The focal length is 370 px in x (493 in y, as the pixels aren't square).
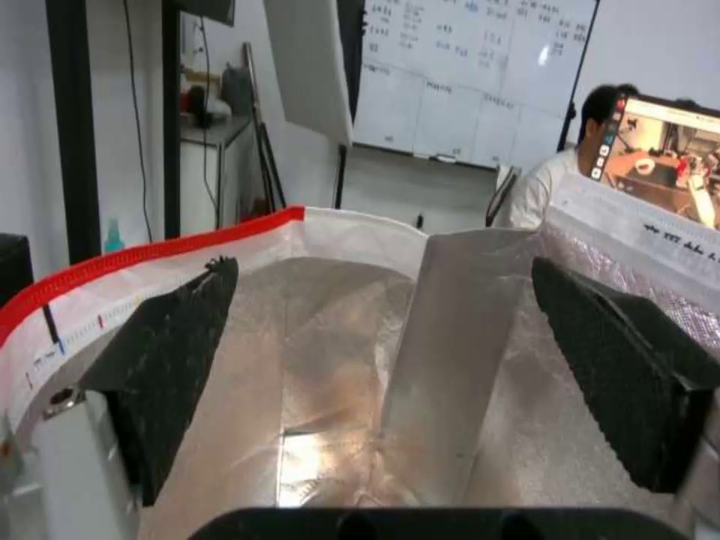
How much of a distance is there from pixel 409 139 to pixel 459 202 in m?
0.66

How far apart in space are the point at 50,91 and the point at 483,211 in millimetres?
2867

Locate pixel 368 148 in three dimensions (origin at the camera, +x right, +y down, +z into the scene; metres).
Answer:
(0.053, -0.655, 2.673)

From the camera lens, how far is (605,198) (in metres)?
0.23

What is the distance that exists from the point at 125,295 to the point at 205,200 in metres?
1.62

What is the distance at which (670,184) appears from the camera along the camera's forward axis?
39.04 inches

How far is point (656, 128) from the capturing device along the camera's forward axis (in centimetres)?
101.0

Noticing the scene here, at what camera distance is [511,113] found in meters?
2.74

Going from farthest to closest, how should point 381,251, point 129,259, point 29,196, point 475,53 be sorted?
point 475,53, point 29,196, point 381,251, point 129,259

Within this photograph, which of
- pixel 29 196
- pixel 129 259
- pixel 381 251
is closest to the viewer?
pixel 129 259

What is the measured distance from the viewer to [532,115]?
2.77 metres

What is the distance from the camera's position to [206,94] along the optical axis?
5.926ft

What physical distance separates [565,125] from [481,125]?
68.5 cm

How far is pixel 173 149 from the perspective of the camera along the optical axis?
3.809 ft

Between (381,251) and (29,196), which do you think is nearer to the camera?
(381,251)

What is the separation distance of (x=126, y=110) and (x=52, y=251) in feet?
1.08

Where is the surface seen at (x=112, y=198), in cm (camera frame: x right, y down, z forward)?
(-63.1, -13.2, 91.8)

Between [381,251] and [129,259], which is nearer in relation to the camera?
[129,259]

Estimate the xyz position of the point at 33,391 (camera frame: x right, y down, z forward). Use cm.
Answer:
(-13.6, 3.9, 15.0)

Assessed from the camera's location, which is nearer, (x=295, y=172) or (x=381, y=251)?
(x=381, y=251)

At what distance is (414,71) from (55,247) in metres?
2.25

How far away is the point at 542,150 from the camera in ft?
9.39

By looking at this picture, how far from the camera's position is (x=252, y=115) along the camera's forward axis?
8.011ft
